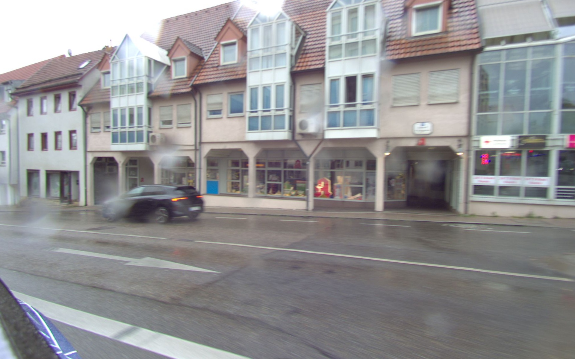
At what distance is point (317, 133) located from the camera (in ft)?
45.4

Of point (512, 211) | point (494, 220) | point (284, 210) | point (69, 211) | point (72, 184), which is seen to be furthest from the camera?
point (72, 184)

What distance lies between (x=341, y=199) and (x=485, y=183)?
6529 millimetres

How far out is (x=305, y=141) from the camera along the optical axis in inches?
564

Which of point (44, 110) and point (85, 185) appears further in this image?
point (44, 110)

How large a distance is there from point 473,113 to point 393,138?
9.73ft

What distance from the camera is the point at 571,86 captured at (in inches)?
413

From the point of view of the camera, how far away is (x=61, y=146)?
2230cm

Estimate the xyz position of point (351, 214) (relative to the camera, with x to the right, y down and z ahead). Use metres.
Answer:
(2.91, 1.47, 12.72)

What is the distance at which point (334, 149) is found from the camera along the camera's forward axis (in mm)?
16064

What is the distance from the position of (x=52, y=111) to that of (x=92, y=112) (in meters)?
5.04

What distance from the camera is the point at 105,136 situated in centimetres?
2012

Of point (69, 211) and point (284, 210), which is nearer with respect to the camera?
point (284, 210)

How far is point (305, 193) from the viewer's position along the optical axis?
1723 cm

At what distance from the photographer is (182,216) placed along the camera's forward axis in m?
10.3

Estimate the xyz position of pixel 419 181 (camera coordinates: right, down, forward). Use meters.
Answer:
(12.02, 0.25, 26.26)

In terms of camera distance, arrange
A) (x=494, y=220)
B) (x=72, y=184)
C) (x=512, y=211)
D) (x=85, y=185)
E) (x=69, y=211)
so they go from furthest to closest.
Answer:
(x=72, y=184)
(x=85, y=185)
(x=69, y=211)
(x=512, y=211)
(x=494, y=220)

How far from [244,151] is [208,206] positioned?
7900mm

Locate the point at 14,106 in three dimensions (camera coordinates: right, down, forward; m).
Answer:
(-23.03, -5.96, 25.64)

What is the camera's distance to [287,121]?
14.0 m

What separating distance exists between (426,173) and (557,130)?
49.8 feet

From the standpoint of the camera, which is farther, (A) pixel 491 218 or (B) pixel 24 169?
(B) pixel 24 169

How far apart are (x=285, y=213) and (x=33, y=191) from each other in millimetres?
23178
